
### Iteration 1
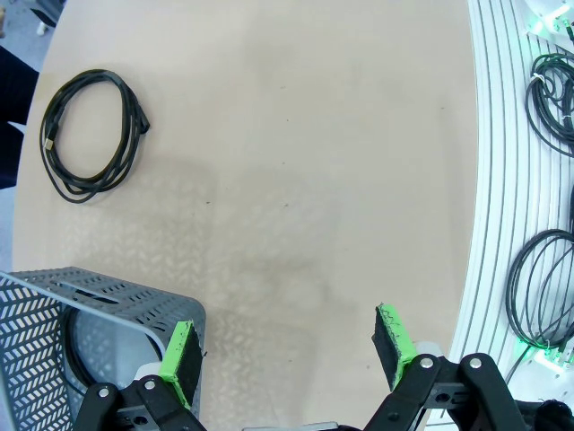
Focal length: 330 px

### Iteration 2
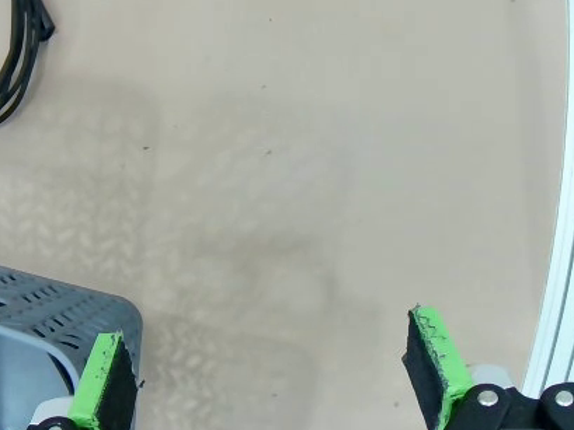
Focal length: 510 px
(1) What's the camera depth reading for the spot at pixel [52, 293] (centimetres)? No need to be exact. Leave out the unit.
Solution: 30
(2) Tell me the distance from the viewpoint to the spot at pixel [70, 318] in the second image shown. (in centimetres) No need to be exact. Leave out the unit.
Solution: 26
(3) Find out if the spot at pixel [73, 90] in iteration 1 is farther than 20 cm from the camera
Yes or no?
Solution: Yes.
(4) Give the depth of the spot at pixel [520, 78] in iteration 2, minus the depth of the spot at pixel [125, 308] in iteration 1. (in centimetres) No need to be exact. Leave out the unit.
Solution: 8
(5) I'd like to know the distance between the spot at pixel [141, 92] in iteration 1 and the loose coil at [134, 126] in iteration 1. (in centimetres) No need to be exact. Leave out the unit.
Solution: 5
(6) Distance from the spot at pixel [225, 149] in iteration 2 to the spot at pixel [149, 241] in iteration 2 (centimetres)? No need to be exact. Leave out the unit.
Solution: 8
